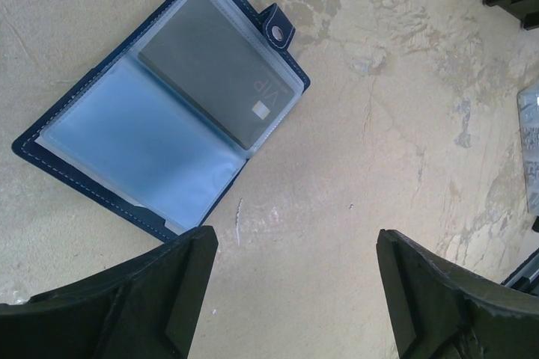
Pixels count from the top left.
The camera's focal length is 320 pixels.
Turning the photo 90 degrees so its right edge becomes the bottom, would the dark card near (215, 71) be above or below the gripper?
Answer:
Above
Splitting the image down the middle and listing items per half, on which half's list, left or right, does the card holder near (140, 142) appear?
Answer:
Left
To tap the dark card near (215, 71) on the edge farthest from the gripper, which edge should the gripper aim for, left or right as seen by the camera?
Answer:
Left
